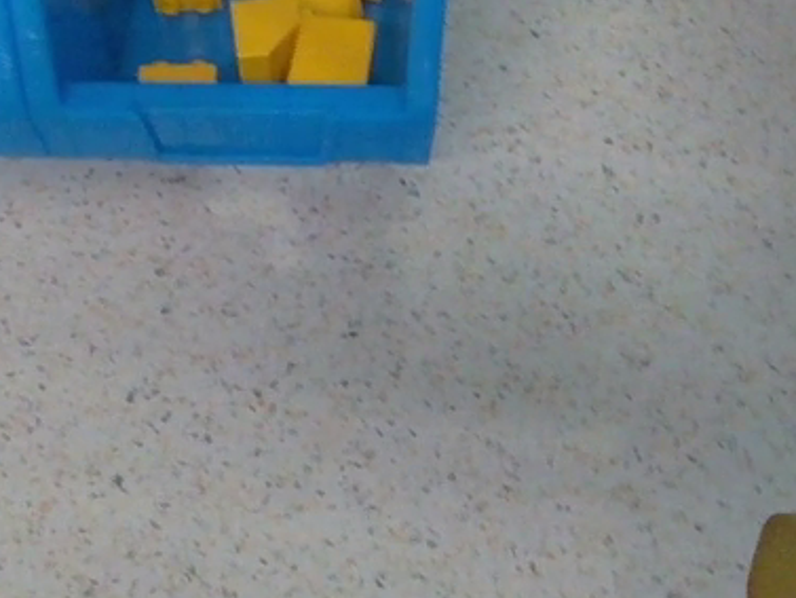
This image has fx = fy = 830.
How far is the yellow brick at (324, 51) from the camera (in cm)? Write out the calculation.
Real size ~ 3.1 cm
Edge pixels: (296, 49), (372, 55)
Apparent size = sqrt((372 - 296)**2 + (55 - 49)**2) = 76 px
Distance from the camera = focal length * real size / apparent size = 830 * 3.1 / 76 = 33.9 cm
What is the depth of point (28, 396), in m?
0.312
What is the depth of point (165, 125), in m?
0.315
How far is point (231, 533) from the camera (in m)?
0.288
